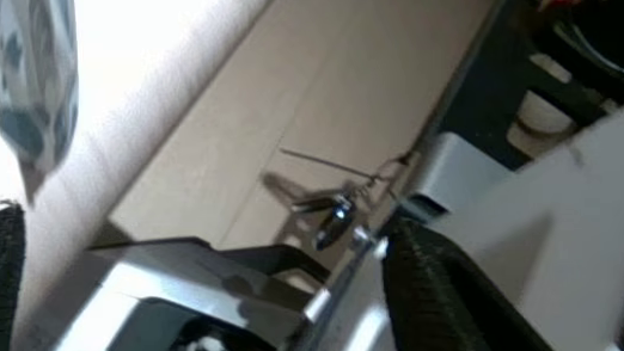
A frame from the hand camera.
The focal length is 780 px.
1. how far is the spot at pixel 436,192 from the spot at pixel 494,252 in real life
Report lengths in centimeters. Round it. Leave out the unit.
17
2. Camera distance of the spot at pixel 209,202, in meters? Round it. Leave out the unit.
1.14
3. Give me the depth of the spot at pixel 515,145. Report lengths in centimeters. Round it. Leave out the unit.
54
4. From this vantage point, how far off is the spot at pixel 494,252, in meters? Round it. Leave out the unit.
0.31
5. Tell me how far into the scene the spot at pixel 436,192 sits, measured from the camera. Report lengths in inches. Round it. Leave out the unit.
19
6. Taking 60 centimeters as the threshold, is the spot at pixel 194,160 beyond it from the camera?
yep
